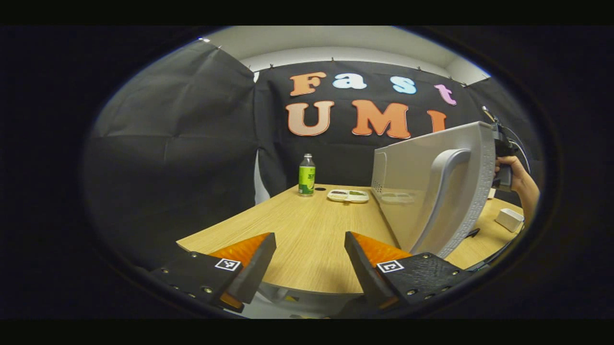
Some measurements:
Depth-wise, which is further back, the surface at (374, 201) or the surface at (361, 189)?
the surface at (361, 189)
Is the surface at (289, 216) in excess of 90 centimetres from the lens? True or false?
false
Give me the range from the camera to the surface at (359, 68).
around 80.6 centimetres
How far does the camera sit from the surface at (405, 95)?
around 71.7 centimetres
Say the depth of the surface at (345, 169).
around 92.1 centimetres
